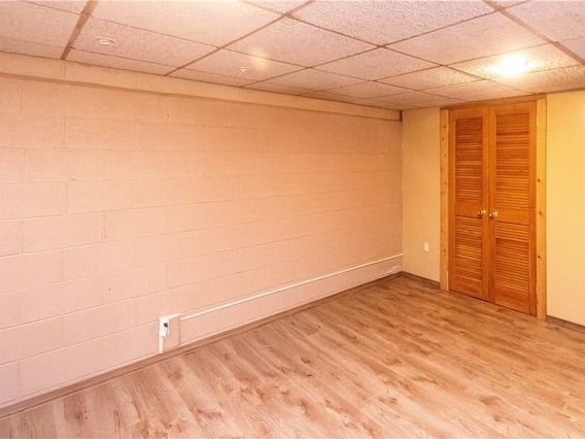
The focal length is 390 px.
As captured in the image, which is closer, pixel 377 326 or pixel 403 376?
pixel 403 376

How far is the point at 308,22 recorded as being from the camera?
1.97 meters

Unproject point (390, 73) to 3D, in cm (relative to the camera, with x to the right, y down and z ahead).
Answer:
(77, -114, 306)

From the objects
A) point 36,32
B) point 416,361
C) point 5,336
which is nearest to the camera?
point 36,32

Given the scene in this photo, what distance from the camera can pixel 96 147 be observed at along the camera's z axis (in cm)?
286

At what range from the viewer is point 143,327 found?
3178mm

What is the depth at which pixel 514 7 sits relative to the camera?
178cm

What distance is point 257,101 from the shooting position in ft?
12.2

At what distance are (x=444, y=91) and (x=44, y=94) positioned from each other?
334cm

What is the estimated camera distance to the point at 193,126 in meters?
3.33

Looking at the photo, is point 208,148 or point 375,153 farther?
point 375,153

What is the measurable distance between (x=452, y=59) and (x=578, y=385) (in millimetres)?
2509

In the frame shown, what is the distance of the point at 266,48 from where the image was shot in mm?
2409

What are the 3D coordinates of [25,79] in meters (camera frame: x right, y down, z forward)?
(-1.72, -0.90, 2.56)

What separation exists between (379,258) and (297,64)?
10.3ft

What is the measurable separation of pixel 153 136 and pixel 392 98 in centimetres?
252

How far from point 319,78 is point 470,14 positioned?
1536 mm

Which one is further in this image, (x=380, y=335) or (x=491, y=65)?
(x=380, y=335)

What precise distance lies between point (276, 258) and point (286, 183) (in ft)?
2.54

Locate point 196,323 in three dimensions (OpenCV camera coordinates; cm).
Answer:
(-85, 91, 347)

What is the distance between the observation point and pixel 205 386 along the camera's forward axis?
9.51ft

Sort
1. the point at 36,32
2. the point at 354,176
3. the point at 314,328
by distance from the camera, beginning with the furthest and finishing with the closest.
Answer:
the point at 354,176 → the point at 314,328 → the point at 36,32

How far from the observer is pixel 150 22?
197 cm
